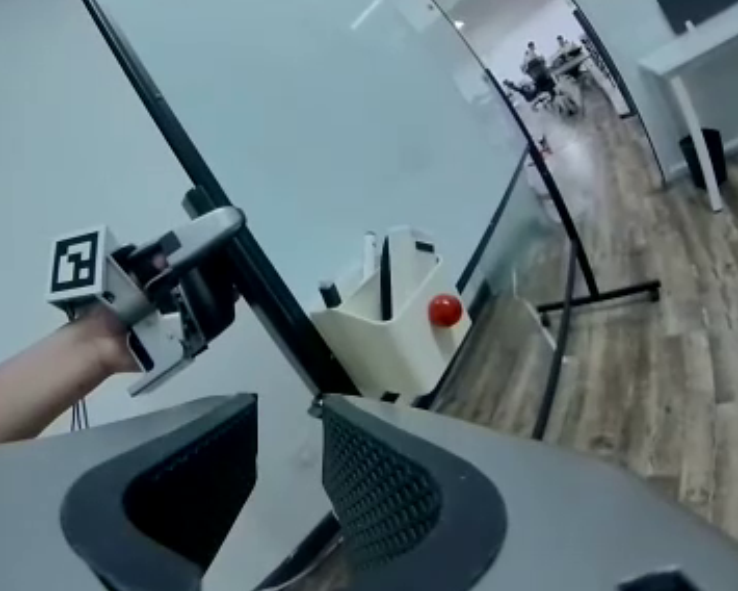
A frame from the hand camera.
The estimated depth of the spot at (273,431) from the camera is 106.0 centimetres.
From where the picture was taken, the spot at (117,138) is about 78.5 centimetres away.
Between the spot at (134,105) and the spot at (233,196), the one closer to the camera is the spot at (233,196).
